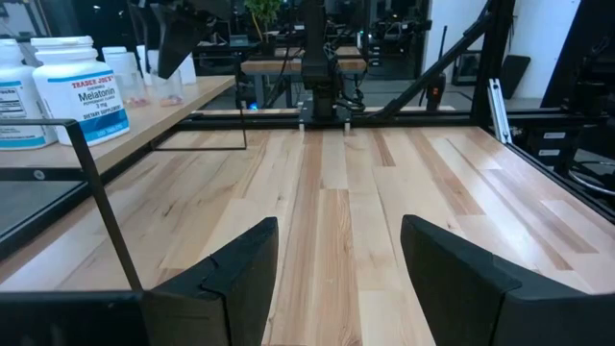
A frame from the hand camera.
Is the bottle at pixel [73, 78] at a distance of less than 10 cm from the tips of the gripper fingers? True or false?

False

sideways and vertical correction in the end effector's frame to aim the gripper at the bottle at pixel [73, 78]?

19.7 cm left, 4.5 cm up

